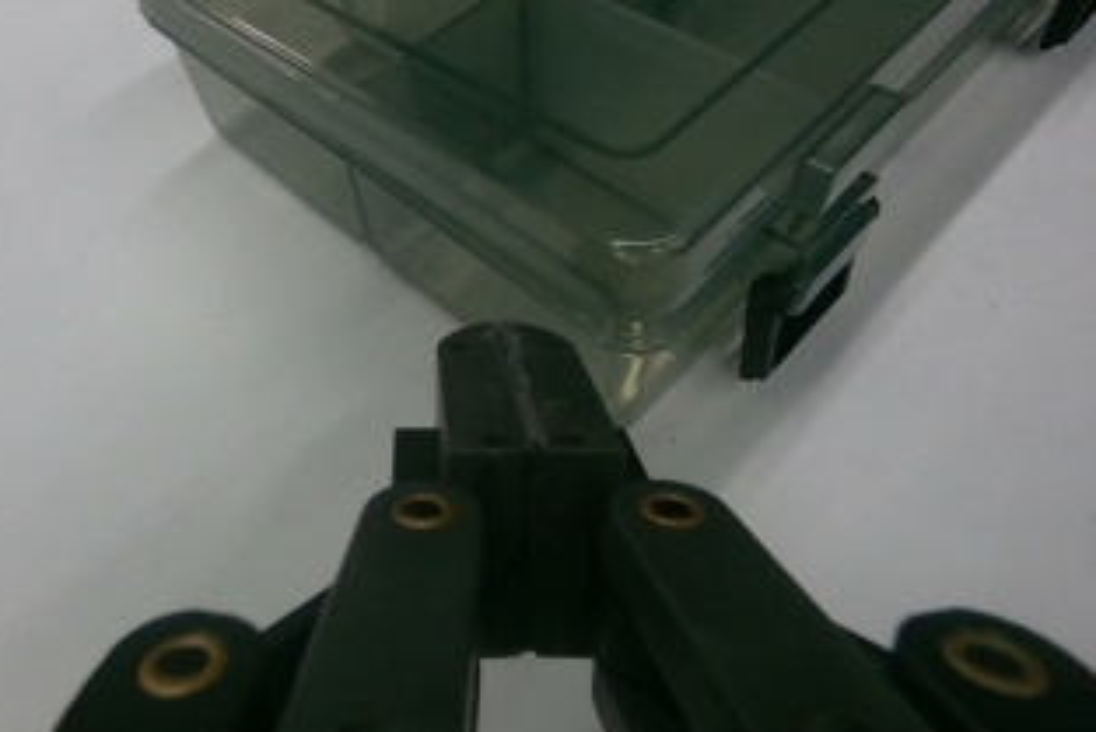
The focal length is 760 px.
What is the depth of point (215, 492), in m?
0.136
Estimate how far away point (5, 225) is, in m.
0.181
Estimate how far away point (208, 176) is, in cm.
18.3
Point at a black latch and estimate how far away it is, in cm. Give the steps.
Position in the image: (789, 295)
Opposite edges: (742, 350), (875, 201)
Size in the image = √((875 − 742)² + (350 − 201)²) = 200 px
Physical size ≈ 3.1 cm
Depth = focal length × physical size / size in the image = 760 × 3.1 / 200 = 11.8 cm
